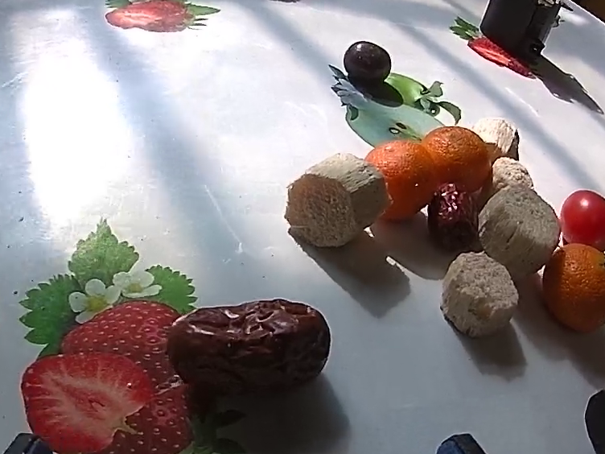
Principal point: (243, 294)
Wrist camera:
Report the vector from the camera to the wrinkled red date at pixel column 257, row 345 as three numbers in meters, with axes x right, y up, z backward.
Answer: (0.003, -0.012, -0.124)
